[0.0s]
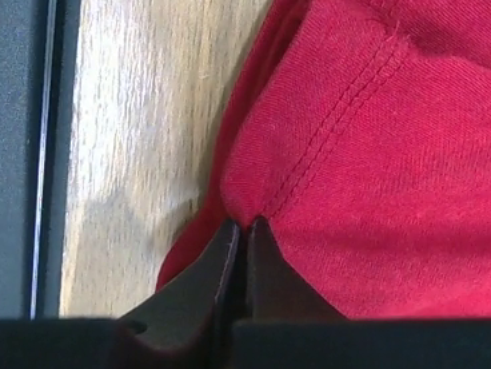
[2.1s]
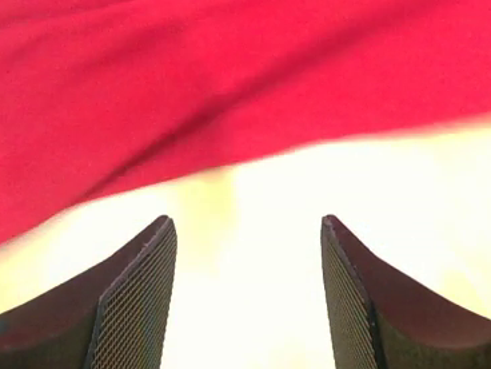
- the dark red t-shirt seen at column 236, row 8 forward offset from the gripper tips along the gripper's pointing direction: 14cm.
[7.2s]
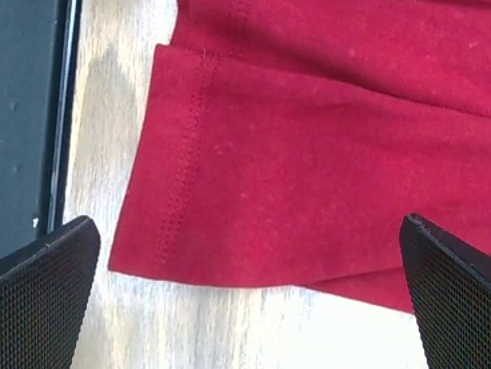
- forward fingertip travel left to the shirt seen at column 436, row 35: 11cm.
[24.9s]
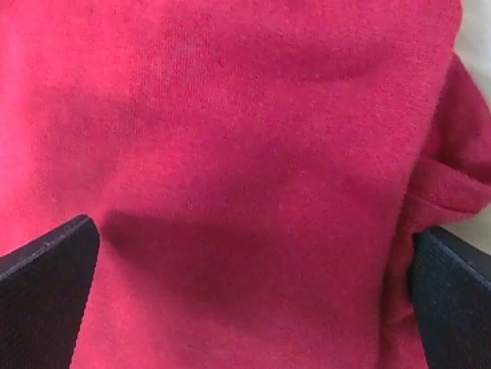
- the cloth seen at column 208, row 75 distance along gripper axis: 2cm.
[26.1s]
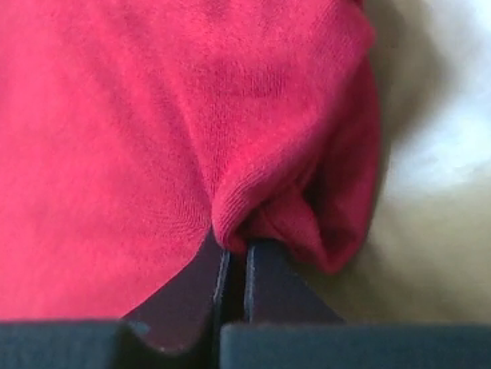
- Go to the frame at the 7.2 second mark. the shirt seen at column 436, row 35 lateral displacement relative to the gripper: 8cm to the right.
